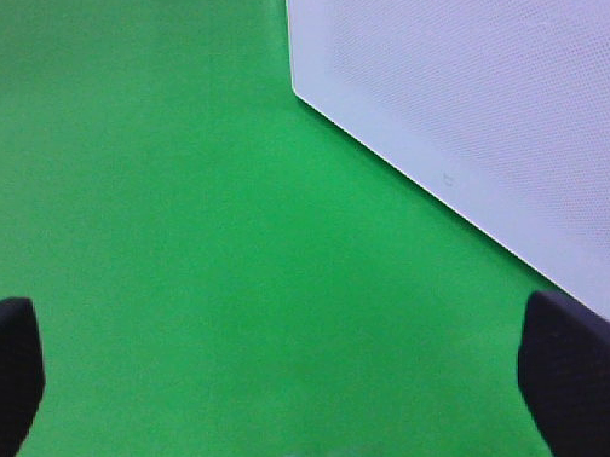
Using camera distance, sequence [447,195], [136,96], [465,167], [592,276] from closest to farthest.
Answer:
1. [592,276]
2. [465,167]
3. [447,195]
4. [136,96]

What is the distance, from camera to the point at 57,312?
432 millimetres

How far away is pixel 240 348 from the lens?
16.00 inches

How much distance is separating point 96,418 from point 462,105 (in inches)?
12.07

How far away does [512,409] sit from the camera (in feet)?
1.224

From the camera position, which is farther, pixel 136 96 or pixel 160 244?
pixel 136 96

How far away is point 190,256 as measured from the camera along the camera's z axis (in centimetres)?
45.6

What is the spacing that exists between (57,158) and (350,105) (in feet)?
0.877

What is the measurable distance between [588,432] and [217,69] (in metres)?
0.551

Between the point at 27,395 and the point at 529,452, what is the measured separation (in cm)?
31.6

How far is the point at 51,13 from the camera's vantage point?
2.248 ft

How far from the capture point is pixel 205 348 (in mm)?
408

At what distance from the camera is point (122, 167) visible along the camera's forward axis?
52.0 cm

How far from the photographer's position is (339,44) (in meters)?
0.457

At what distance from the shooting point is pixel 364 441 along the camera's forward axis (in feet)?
1.198

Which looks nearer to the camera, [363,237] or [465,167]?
[465,167]

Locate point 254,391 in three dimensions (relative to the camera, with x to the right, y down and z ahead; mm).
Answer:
(-32, 103, 388)

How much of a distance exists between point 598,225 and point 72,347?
13.58 inches

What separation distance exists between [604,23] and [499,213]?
164 mm

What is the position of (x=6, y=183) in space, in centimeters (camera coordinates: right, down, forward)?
(-26.1, -4.0, 51.5)

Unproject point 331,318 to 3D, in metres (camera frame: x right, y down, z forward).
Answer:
(0.018, 0.062, 0.417)

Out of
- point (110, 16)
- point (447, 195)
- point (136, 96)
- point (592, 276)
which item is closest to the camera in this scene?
point (592, 276)

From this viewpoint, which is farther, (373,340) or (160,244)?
(160,244)
